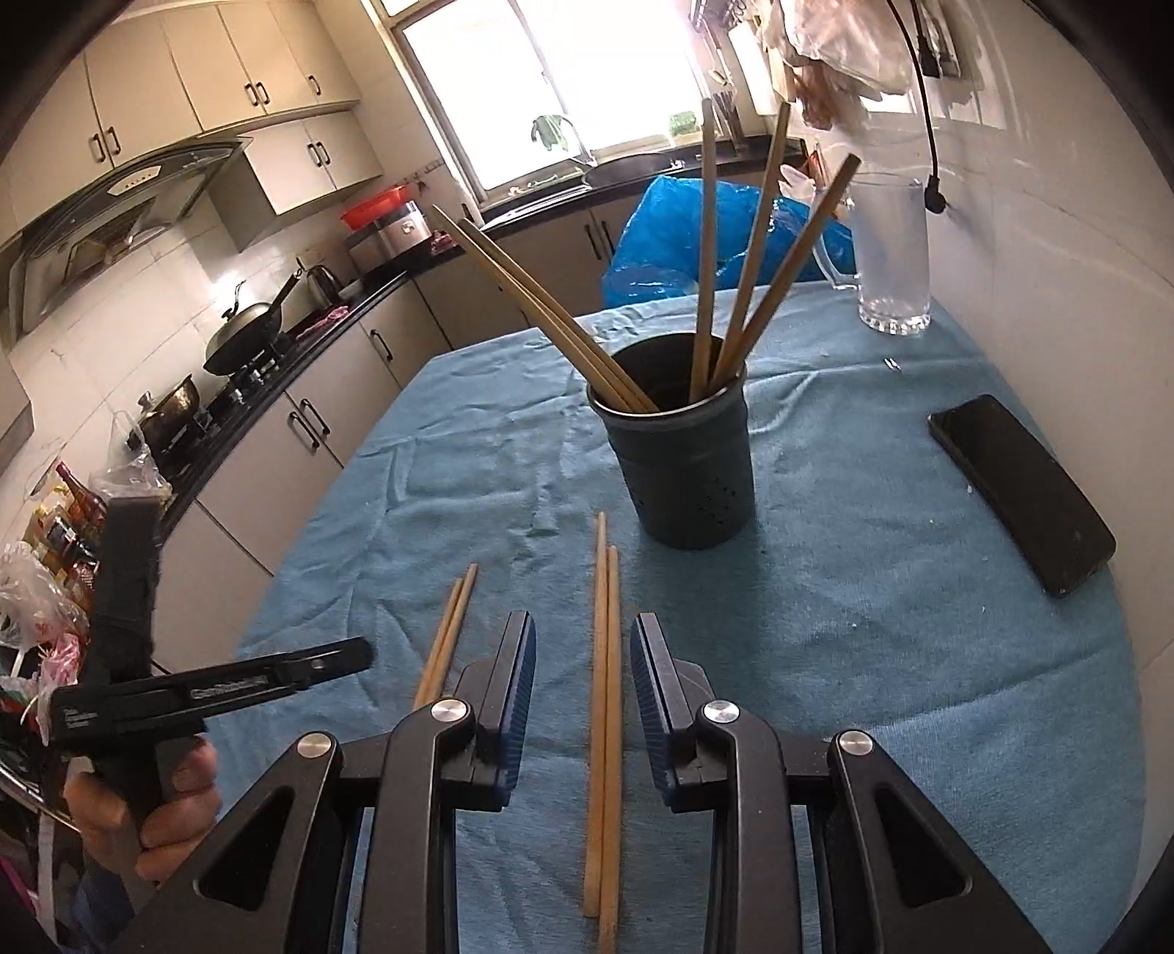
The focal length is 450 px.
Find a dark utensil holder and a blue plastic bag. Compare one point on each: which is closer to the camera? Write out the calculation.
Dark utensil holder: pixel (682, 459), depth ≈ 20.8 cm
Blue plastic bag: pixel (658, 253), depth ≈ 67.2 cm
Comparison: 20.8 < 67.2
Closer to the camera: dark utensil holder
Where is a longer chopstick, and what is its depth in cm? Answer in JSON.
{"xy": [756, 249], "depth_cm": 16.4}
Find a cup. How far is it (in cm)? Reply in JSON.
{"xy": [886, 203], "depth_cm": 24.8}
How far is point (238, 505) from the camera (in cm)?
85.1
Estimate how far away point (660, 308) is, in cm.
50.1
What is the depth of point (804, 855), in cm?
12.5
